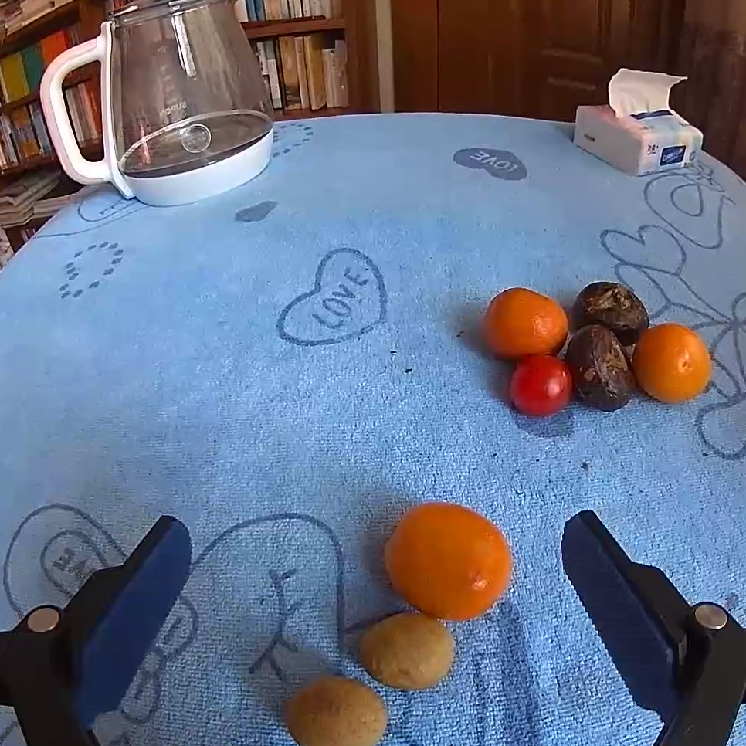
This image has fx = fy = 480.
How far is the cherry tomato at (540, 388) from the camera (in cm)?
20.8
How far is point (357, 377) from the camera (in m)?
0.223
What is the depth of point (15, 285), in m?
0.283
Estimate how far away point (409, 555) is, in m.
0.137
